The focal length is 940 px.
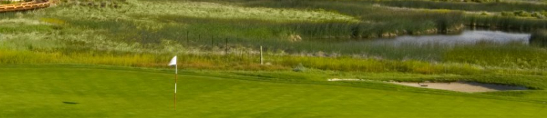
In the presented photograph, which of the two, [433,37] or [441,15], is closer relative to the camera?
[433,37]

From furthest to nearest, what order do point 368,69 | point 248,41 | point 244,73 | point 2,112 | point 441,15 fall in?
point 441,15 → point 248,41 → point 368,69 → point 244,73 → point 2,112

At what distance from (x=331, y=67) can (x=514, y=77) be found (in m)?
7.26

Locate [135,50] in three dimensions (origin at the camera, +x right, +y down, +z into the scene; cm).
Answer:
(-615, -37, 4183)

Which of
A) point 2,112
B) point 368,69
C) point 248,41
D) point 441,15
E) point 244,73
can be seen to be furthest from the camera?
point 441,15

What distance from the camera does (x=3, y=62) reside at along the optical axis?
3358cm

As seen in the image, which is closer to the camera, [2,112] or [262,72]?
[2,112]

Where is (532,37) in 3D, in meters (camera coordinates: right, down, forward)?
(15.37, -1.31, 59.24)

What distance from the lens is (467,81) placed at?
1205 inches

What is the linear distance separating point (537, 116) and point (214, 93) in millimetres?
7038

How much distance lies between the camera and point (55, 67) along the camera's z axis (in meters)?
26.4

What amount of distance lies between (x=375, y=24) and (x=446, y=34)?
17.6ft

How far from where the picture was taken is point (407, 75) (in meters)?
32.6

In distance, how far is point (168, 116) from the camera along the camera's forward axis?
58.8 ft

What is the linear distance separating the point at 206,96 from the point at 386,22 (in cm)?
4589

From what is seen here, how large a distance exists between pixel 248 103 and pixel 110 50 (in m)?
21.4

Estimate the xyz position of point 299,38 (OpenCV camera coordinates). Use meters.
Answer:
(1.48, -1.19, 55.48)

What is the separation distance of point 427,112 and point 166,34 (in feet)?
109

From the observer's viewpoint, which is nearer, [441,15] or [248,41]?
[248,41]

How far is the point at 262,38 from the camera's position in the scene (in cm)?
5286

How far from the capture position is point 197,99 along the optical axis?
21.1 meters

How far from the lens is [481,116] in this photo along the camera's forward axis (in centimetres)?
2000

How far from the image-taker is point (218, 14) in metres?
76.6
